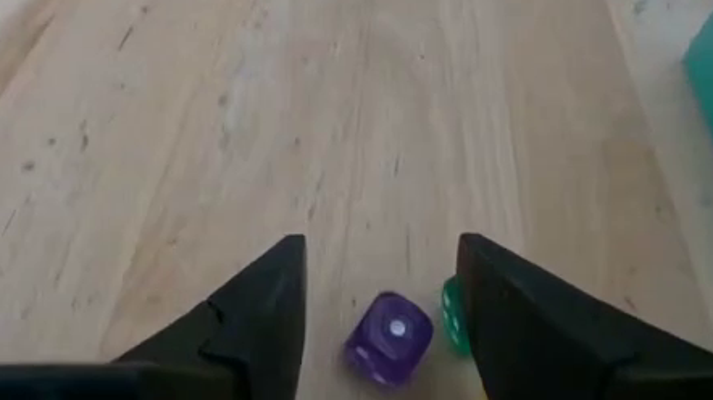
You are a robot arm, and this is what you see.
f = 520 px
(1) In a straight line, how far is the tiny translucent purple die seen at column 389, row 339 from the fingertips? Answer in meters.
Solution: Distance is 0.017 m.
